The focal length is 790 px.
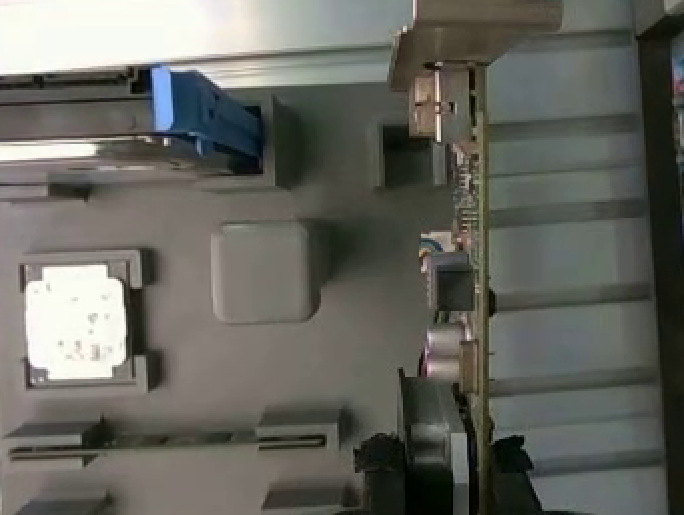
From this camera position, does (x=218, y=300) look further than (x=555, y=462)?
No

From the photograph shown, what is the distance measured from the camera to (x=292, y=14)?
364mm

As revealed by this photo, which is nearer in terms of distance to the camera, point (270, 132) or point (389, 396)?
point (270, 132)

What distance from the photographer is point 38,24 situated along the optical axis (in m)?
0.38

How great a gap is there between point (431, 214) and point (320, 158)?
0.187 feet

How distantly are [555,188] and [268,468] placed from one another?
0.606 feet

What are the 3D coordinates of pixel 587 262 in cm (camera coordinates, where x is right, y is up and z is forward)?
(11.4, -0.2, 35.7)

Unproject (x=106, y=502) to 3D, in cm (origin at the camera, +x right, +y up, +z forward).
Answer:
(-10.7, -11.2, 37.4)

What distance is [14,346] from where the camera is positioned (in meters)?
0.37

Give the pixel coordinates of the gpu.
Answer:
(473,258)

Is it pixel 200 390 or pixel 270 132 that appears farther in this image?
pixel 200 390

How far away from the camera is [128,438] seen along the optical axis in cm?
36.8

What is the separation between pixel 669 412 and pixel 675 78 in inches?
5.84

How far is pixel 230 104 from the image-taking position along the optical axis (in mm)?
266

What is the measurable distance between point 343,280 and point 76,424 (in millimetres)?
135

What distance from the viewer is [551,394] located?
0.36m

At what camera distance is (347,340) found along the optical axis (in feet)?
1.20

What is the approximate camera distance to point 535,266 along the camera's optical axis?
36.0 cm
